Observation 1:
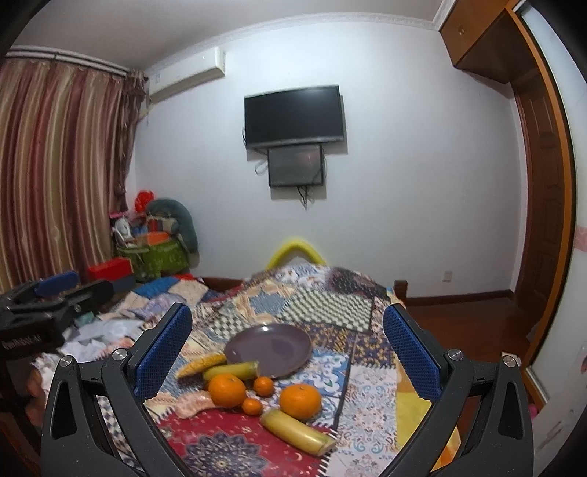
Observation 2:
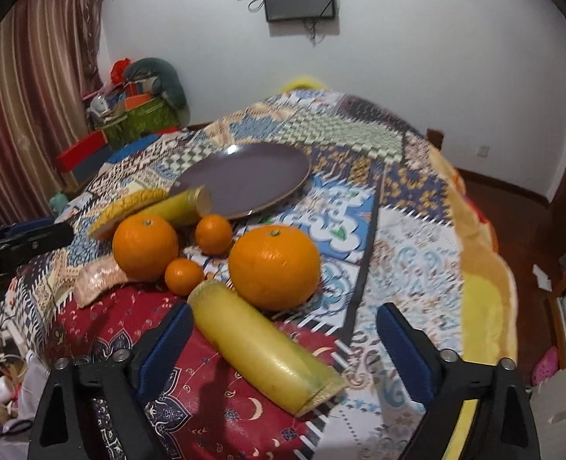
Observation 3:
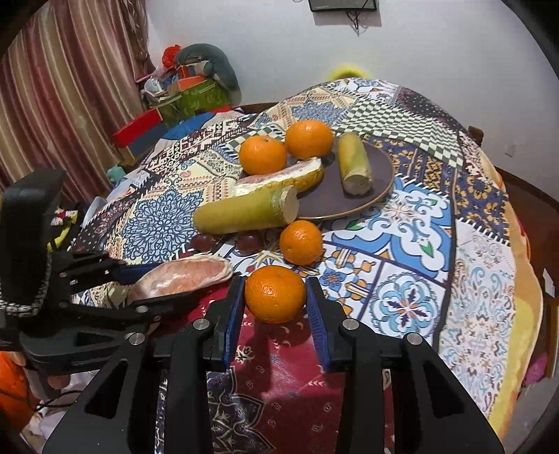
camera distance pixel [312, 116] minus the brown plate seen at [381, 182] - 0.22 meters
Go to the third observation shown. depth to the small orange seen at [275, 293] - 0.10 meters
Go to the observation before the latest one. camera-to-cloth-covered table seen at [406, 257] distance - 0.21 meters
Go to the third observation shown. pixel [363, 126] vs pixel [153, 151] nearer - pixel [363, 126]
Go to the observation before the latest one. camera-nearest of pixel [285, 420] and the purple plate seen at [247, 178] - pixel [285, 420]
